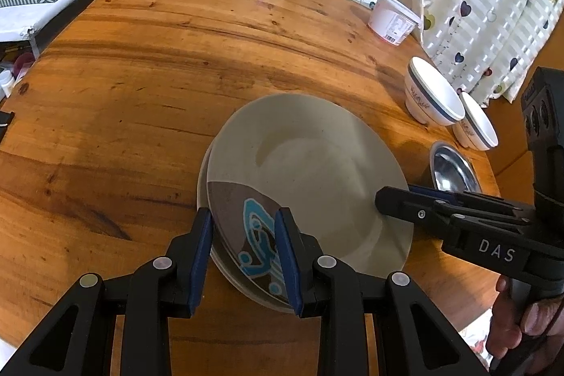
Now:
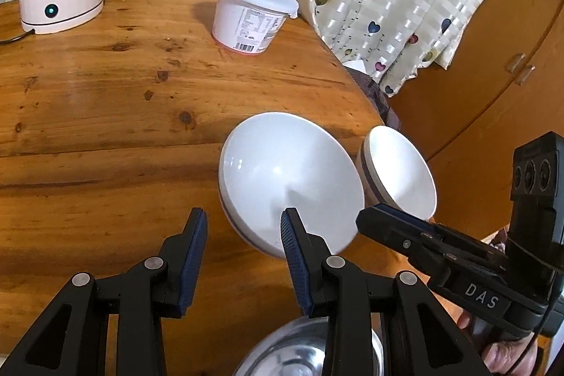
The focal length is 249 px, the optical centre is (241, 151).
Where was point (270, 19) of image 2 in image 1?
[408, 24]
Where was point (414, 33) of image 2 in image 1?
[489, 67]
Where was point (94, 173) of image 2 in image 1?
[335, 60]
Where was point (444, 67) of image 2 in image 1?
[510, 101]
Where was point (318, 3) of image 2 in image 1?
[424, 28]
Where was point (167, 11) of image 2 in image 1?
[336, 4]
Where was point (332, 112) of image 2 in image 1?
hidden
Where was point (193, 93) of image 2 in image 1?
[370, 50]
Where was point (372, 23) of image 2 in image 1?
[458, 54]
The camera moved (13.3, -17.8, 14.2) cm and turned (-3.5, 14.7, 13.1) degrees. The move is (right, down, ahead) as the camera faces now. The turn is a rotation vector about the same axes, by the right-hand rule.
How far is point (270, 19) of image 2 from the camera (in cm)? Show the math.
In image 1: (408, 24)
Lens distortion: too large to triangulate
Depth ≈ 28.6 cm
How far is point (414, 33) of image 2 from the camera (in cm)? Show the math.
In image 1: (489, 67)
Lens distortion: too large to triangulate
Depth ≈ 64.1 cm
